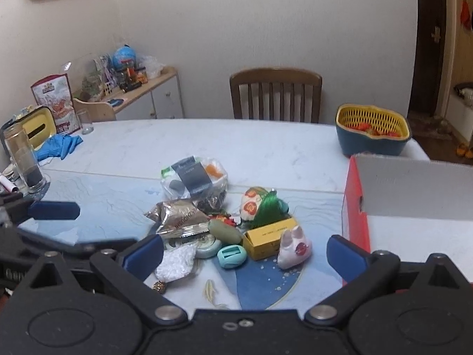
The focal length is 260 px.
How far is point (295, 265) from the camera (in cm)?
33.9
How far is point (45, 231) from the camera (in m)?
0.406
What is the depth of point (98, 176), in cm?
56.1
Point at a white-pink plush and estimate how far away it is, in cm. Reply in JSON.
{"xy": [295, 247], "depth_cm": 32.2}
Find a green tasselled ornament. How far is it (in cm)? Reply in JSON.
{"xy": [262, 205], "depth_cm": 38.4}
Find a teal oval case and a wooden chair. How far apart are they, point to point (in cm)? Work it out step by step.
Teal oval case: pixel (231, 256), depth: about 33.4 cm
Wooden chair: pixel (275, 94), depth: about 131.6 cm
Difference in the image plane: about 55.7 cm
Depth difference = 131.6 - 33.4 = 98.2 cm
Distance = sqrt(difference in the image plane^2 + depth difference^2) = sqrt(55.7^2 + 98.2^2) = 112.9 cm
